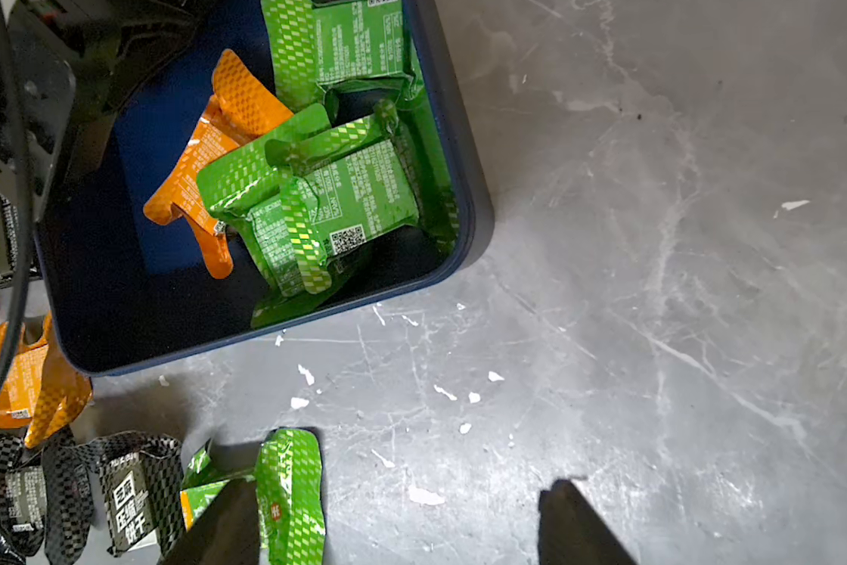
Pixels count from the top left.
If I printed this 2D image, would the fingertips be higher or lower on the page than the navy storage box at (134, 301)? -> lower
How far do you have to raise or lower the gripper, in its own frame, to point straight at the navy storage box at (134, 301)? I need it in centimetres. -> 6.6 centimetres down
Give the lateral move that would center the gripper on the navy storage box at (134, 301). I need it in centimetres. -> 13.0 centimetres to the left
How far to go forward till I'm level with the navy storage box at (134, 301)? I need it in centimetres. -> 15.2 centimetres
